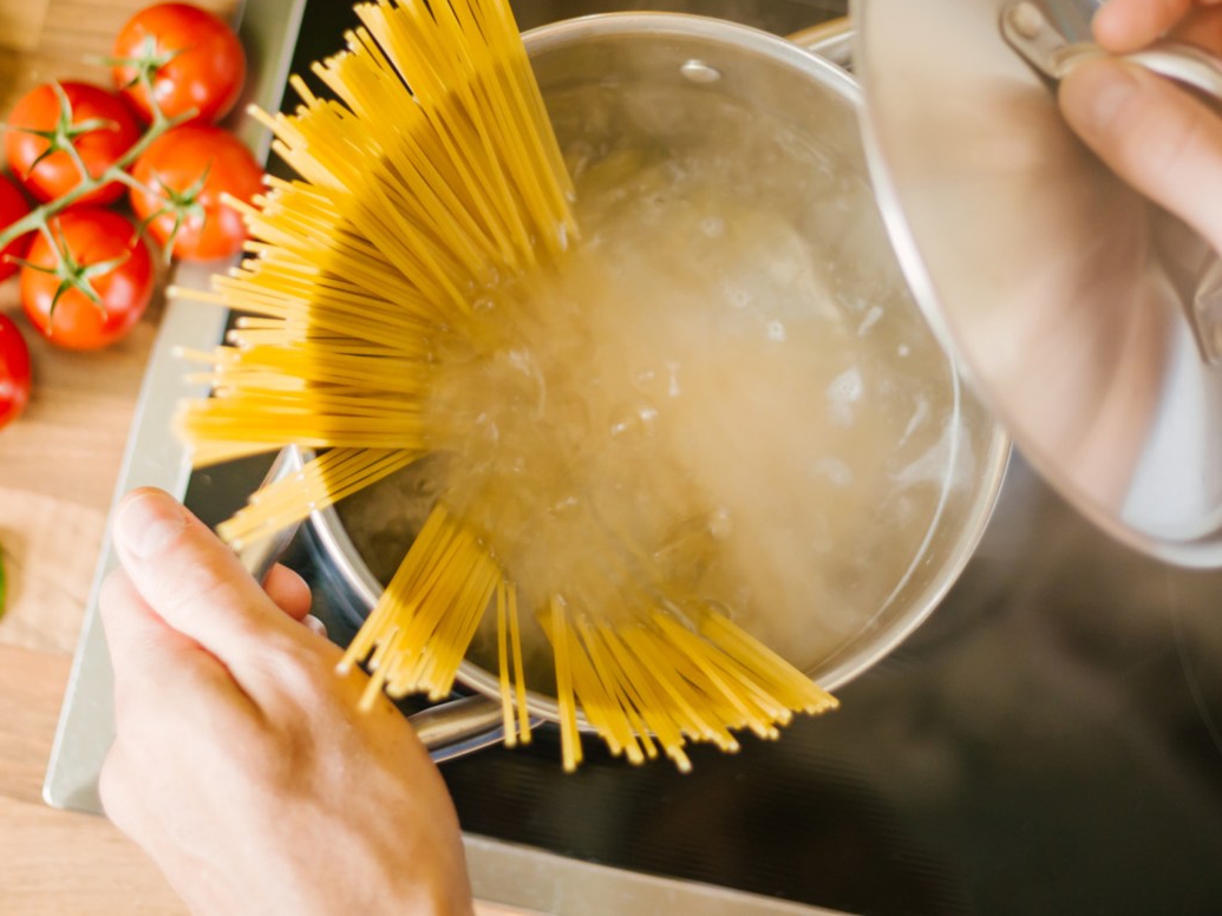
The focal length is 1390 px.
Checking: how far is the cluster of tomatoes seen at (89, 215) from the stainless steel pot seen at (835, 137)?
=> 24.4 centimetres or so.
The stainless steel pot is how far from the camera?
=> About 42.6 centimetres.
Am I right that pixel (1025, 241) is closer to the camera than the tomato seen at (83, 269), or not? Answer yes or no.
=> Yes
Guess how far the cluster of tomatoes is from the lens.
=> I'd estimate 46.6 centimetres.
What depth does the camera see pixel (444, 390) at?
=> About 40.6 centimetres.
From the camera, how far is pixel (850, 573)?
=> I'd say 42.5 centimetres.
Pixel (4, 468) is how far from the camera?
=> I'd say 46.7 centimetres.
